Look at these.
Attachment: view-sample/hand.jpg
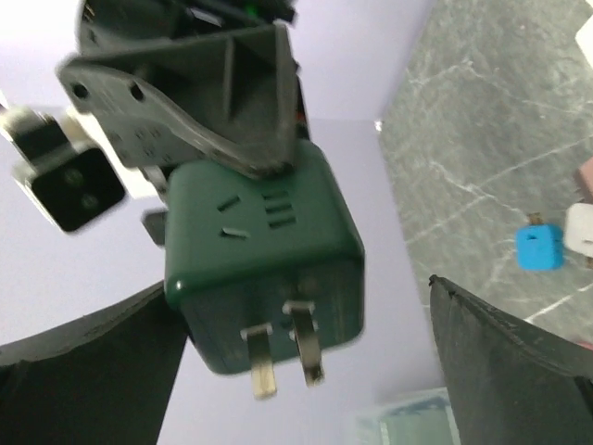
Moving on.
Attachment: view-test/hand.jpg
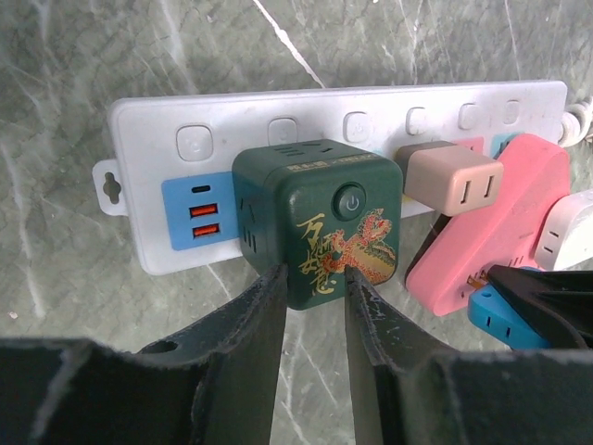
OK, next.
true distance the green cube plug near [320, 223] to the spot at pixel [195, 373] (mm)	99
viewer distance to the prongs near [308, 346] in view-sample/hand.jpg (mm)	118
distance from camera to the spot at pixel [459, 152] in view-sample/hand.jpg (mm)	687
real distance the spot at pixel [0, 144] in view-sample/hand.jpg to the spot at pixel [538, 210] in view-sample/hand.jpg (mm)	1057
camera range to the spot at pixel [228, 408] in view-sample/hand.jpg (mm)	685
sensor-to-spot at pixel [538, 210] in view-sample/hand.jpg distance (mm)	500
